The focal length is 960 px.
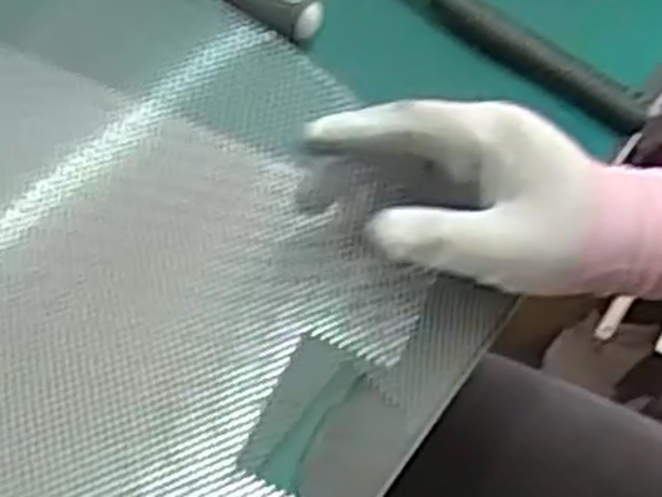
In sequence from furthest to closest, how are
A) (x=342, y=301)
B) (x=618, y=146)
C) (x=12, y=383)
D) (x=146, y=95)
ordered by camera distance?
(x=618, y=146) > (x=146, y=95) > (x=342, y=301) > (x=12, y=383)

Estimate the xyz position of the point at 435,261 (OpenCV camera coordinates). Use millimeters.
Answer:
(42, 6, 416)

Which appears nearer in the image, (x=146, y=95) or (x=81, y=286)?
(x=81, y=286)

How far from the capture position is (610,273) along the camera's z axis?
430 mm

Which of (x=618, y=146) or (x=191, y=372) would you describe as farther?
(x=618, y=146)

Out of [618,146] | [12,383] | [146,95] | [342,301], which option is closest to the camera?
[12,383]

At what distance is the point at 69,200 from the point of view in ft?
1.485

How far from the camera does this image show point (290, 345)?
426 millimetres

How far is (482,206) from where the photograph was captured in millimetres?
433

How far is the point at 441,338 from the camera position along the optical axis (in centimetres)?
43.5

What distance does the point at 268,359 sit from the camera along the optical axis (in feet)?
1.376

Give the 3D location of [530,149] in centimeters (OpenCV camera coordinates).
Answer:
(8.1, -4.0, 42.8)

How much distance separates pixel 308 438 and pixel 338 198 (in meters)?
0.116

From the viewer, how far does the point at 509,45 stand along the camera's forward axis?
56.6 centimetres

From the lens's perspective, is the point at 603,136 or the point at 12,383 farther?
the point at 603,136

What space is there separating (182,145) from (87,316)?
0.109 m

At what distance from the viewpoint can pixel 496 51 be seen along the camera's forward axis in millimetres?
565

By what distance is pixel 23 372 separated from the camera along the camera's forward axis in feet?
1.300

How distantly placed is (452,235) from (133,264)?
0.465 feet

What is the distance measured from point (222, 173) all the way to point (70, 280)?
0.313 feet

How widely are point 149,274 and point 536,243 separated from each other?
16.7 cm

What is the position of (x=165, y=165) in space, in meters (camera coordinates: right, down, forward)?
(-0.081, -0.041, 0.473)

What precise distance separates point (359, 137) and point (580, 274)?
4.30 inches
